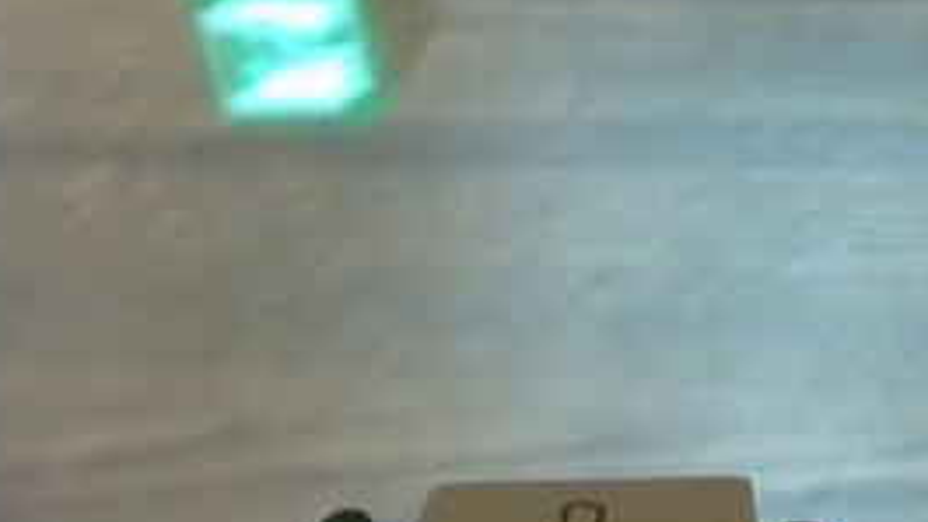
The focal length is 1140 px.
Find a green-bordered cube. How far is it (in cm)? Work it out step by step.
Location: (285, 22)
Edges: (204, 47), (376, 47)
Apparent size = 376 - 204 = 172 px
True size ~ 3.1 cm
Depth = focal length * true size / apparent size = 1140 * 3.1 / 172 = 20.5 cm
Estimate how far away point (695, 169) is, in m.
0.24
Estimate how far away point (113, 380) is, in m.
0.30
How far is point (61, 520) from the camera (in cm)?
33.4
